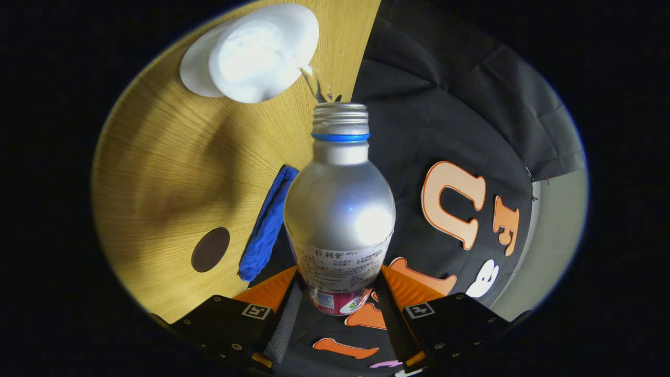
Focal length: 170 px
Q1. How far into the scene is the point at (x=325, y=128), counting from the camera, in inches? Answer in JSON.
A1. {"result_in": 2.8}

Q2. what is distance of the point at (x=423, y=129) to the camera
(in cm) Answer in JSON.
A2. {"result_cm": 51.4}

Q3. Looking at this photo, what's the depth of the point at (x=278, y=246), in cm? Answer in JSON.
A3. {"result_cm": 50.1}

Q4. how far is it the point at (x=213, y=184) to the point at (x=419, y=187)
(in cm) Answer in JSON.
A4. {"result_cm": 53.2}

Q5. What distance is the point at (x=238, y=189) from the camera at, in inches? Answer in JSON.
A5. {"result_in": 8.4}

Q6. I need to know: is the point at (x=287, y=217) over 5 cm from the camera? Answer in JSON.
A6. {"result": true}

